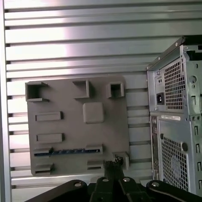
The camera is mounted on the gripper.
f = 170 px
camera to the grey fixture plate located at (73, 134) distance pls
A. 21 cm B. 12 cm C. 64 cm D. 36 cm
D. 36 cm
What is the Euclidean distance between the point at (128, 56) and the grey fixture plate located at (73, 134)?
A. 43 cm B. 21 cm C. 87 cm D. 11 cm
B. 21 cm
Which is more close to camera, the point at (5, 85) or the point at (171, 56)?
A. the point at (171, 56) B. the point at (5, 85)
A. the point at (171, 56)
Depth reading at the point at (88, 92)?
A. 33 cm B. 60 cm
A. 33 cm
